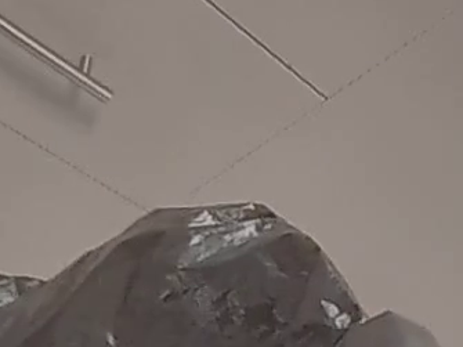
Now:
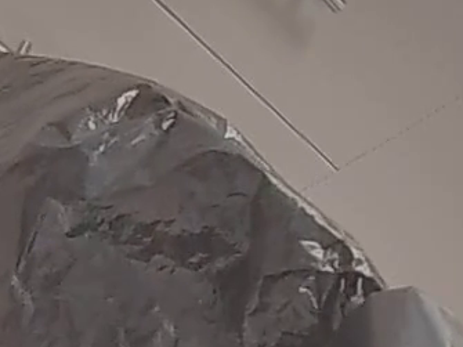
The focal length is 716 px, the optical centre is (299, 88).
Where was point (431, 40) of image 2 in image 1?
out of view
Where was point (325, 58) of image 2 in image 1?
out of view
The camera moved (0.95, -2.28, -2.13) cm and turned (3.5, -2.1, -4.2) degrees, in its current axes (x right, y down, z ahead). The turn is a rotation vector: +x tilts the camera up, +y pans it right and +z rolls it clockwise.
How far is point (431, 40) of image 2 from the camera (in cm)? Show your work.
Match in image 1: out of view, so can't triangulate
Depth by eye ≈ 56.3 cm
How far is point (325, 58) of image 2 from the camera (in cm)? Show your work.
Match in image 1: out of view, so can't triangulate
Depth by eye ≈ 57.5 cm
